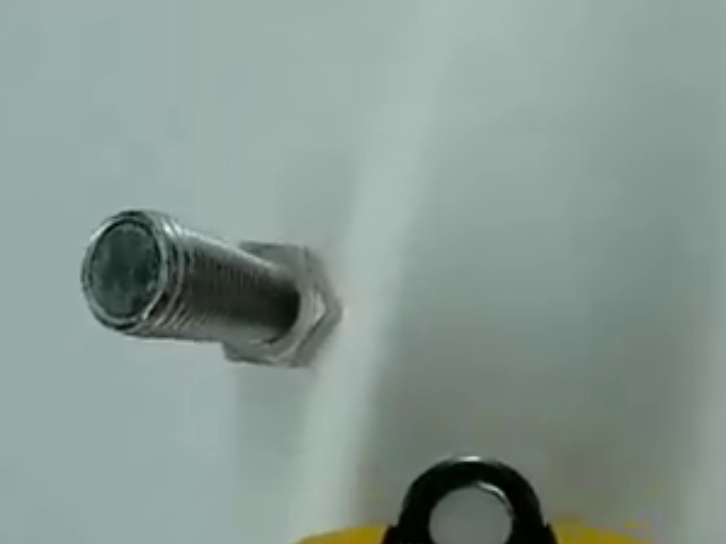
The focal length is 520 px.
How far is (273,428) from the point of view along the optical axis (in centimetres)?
13.2

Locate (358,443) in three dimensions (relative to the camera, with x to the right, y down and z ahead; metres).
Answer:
(-0.002, 0.044, 0.127)

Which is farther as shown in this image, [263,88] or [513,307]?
[263,88]

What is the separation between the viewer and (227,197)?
14.5 cm

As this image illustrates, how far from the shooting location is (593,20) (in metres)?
0.133

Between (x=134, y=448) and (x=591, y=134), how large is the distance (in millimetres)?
161

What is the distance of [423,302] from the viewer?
5.10 inches

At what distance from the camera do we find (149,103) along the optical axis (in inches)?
6.23

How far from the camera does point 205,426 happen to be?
0.447ft

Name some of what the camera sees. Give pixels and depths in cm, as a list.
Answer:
- dark steel washer [469, 525]: 11.8 cm
- white table [625, 222]: 12.2 cm
- thick threaded stud [193, 290]: 7.8 cm

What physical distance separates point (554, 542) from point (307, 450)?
0.068 metres

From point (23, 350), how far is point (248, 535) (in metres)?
0.105

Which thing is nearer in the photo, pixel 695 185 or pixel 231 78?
pixel 695 185

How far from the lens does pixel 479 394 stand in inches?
4.84

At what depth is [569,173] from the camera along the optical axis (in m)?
0.127

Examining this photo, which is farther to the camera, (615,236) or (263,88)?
(263,88)

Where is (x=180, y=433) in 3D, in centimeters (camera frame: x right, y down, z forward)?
(-5.4, 4.5, 13.7)

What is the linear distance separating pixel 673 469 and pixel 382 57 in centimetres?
14.3
